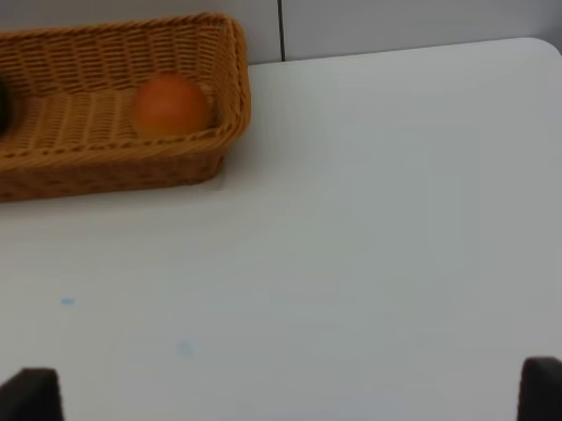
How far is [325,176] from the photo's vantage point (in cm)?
55.6

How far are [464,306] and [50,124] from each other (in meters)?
0.40

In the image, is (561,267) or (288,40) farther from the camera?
(288,40)

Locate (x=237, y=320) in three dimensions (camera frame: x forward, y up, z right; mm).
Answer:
(452, -77, -30)

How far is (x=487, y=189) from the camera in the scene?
0.53 m

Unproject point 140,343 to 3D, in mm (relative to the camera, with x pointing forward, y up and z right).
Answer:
(443, -91, -96)

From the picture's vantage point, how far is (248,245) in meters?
0.50

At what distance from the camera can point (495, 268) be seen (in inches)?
18.60

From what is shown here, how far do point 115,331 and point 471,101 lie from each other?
383 mm

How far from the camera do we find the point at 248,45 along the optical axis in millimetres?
669

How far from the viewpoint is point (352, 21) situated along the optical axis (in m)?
0.66

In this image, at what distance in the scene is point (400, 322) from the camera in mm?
443

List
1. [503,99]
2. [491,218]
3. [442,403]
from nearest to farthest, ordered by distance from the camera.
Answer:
[442,403]
[491,218]
[503,99]

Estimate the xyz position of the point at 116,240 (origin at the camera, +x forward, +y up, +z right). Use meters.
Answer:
(0.516, -0.024, -0.130)

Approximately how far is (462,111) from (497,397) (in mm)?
294

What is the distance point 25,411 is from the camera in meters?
0.10

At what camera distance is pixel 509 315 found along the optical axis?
0.44 metres

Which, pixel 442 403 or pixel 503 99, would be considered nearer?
pixel 442 403

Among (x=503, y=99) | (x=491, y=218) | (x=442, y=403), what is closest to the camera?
(x=442, y=403)

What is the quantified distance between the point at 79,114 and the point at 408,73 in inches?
12.58

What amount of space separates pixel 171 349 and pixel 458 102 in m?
0.36

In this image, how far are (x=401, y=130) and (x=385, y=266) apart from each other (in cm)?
16.2
